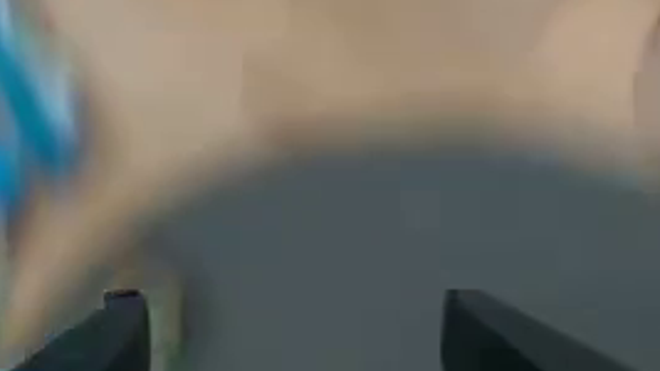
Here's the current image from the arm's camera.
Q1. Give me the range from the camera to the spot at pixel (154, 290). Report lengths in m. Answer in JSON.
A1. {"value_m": 0.302}

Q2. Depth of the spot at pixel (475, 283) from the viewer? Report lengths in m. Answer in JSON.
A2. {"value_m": 0.261}

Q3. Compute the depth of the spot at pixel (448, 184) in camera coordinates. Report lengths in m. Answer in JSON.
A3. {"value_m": 0.270}

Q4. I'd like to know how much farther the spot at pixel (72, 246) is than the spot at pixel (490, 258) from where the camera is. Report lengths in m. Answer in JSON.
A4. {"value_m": 0.059}

